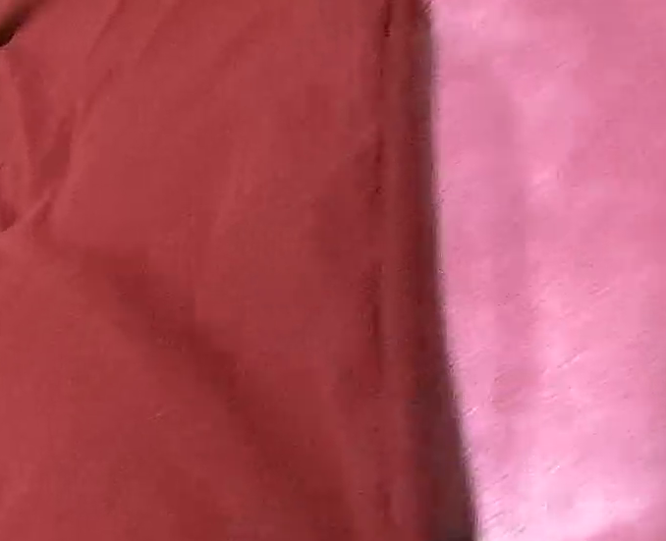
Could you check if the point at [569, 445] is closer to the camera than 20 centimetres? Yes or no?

yes

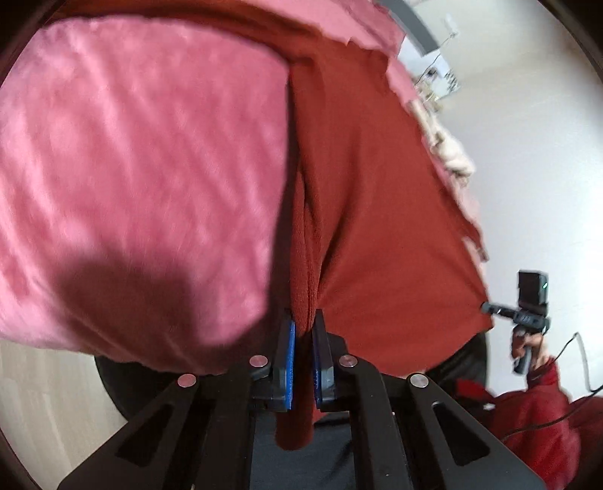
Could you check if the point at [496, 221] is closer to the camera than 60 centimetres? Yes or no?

no

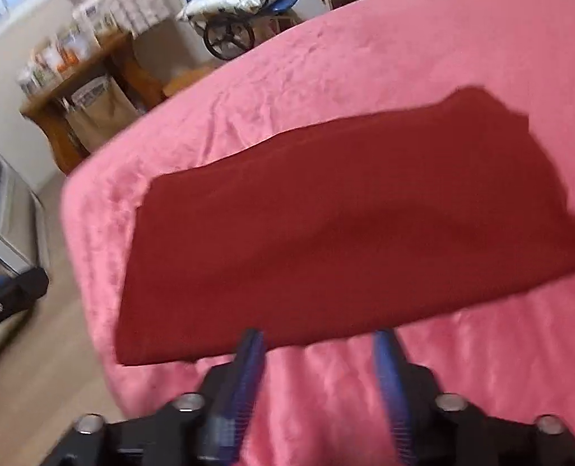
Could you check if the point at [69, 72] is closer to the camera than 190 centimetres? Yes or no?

yes

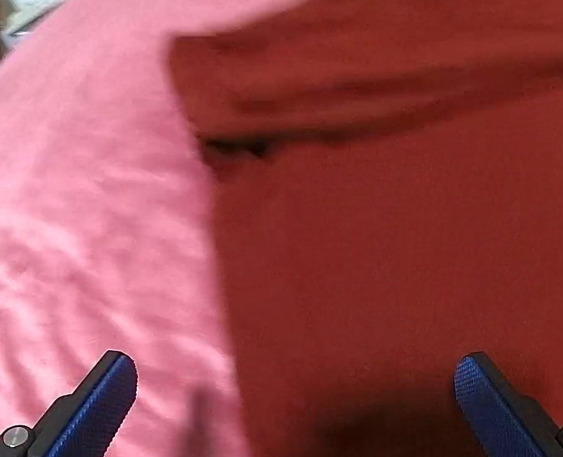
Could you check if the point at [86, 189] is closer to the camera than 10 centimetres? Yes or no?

no

